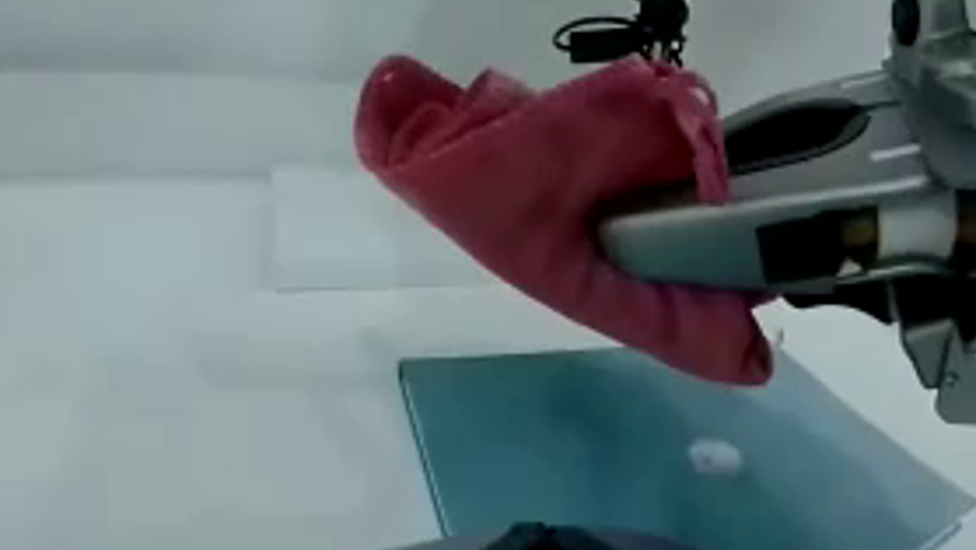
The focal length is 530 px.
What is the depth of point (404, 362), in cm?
20.7
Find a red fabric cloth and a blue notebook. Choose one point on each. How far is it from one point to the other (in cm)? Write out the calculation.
Red fabric cloth: pixel (508, 169), depth ≈ 15.0 cm
Blue notebook: pixel (781, 481), depth ≈ 18.3 cm
Offset across the image ≈ 14.9 cm
Depth offset = 18.3 - 15.0 = 3.3 cm
Straight-line distance = √(offset across the image² + depth offset²) = √(14.9² + 3.3²) = 15.3 cm
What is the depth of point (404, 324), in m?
0.25
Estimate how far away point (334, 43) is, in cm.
40.1
